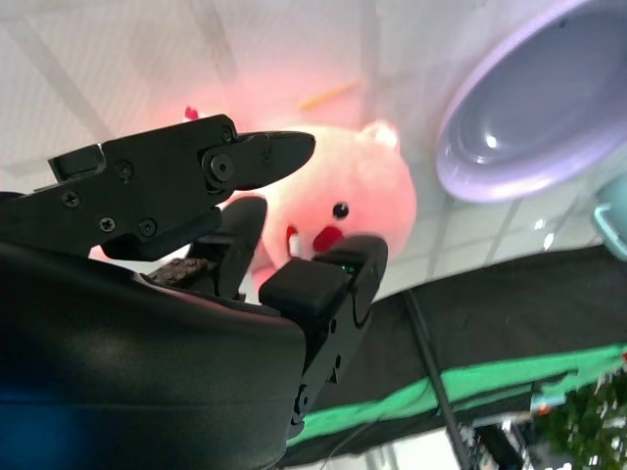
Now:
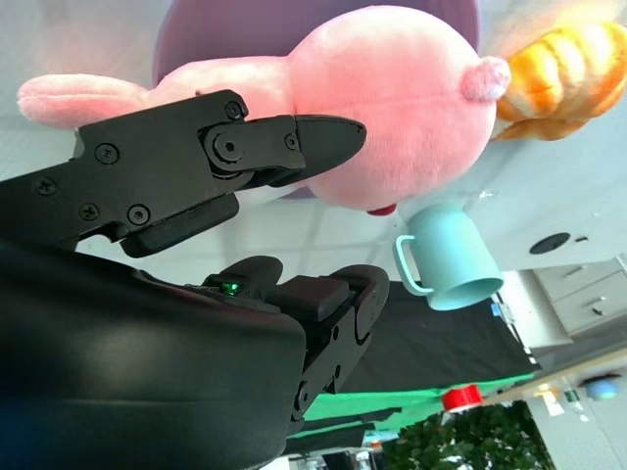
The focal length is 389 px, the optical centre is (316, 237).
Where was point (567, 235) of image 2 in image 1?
out of view
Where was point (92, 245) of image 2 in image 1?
hidden
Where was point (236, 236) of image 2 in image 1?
[442, 236]
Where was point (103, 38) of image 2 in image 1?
[384, 118]
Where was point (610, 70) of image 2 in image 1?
out of view
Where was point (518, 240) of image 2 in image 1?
out of view
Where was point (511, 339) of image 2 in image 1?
out of view
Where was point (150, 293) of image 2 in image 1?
on the gripper
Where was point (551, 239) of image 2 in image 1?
out of view
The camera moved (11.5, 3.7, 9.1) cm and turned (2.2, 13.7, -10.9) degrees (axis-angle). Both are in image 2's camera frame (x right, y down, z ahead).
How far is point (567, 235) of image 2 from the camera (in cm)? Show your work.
Match in image 1: out of view, so can't triangulate
Estimated depth ≈ 55.6 cm
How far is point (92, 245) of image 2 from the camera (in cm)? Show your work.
Match in image 1: hidden, so can't triangulate
Estimated depth ≈ 36.1 cm
